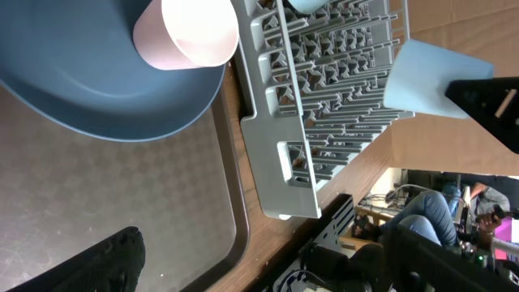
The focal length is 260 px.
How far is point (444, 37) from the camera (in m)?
0.680
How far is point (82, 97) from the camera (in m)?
0.230
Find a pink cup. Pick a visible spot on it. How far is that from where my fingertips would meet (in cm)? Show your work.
Where the fingertips would meet: pixel (258, 239), depth ≈ 9.5 cm
Pink cup: pixel (186, 35), depth ≈ 21.2 cm
Ahead = object depth - fingertip depth = 21.2 - 9.5 = 11.7 cm
Right of the fingertips ≈ -5.9 cm
Down from the fingertips ≈ -12.3 cm
Total distance = sqrt(ahead^2 + right^2 + down^2) = sqrt(11.7^2 + (-5.9)^2 + (-12.3)^2) = 18.0 cm
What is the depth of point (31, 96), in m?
0.182
